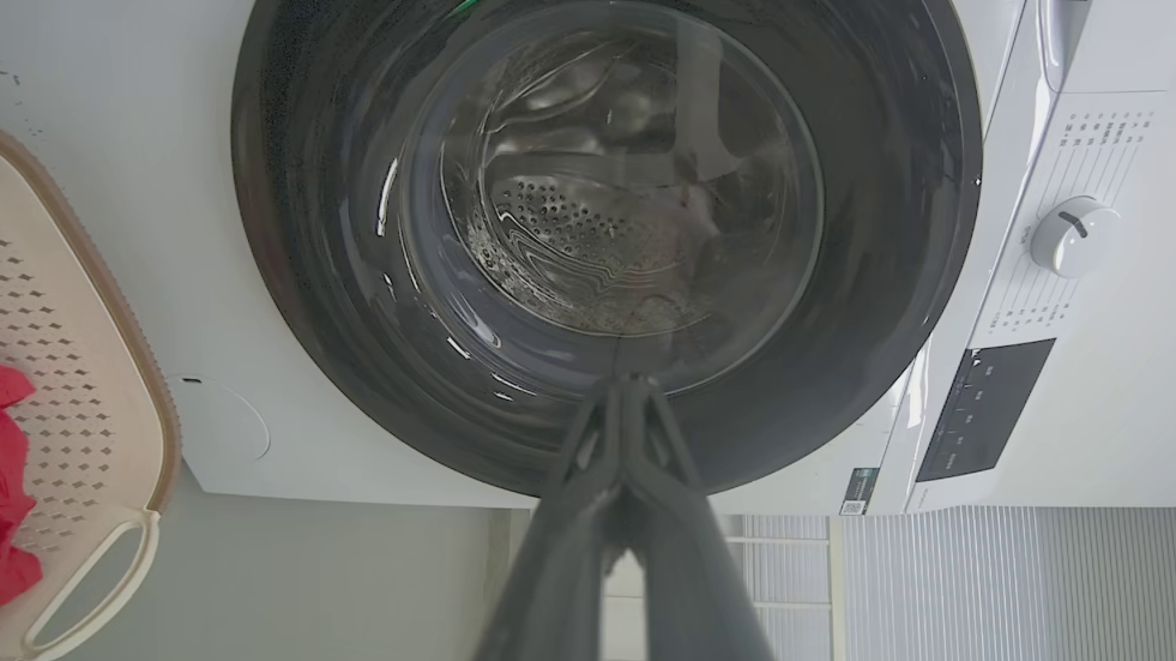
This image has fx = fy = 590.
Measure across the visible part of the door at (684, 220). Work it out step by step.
Real size ≈ 49.0 cm
Endpoints: (242, 220), (975, 220)
Size in the image = 975 - 242 = 733 px
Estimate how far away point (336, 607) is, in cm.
87.6
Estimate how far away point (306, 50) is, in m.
0.347
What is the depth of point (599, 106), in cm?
42.4
